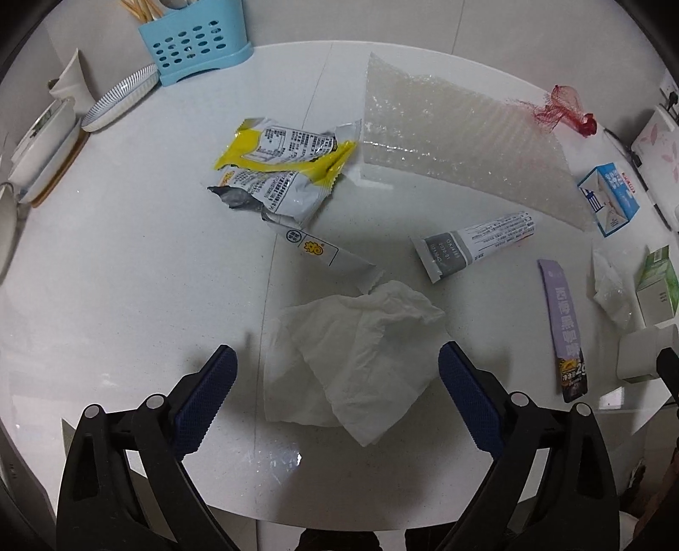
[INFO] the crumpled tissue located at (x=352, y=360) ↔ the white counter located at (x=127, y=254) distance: 18.3 cm.
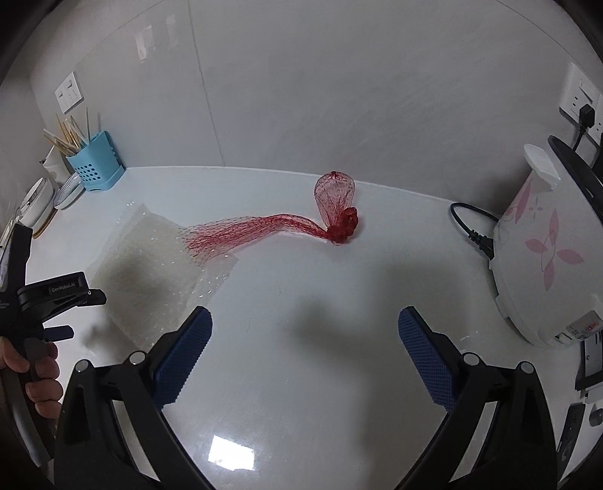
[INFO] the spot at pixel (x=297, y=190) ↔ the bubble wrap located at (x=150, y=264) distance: 24.7 cm.
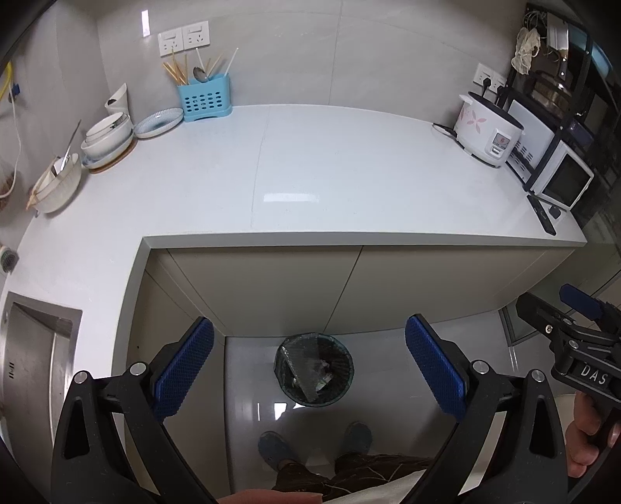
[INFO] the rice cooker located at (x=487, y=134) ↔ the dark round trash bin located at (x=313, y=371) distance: 108.9 cm.
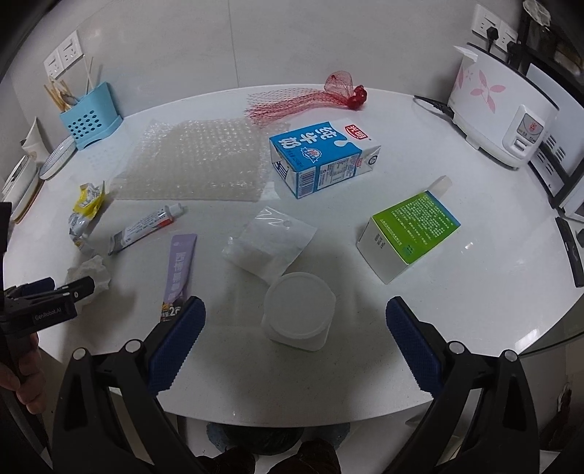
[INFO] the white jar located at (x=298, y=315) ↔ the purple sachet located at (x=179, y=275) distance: 13.2 cm.
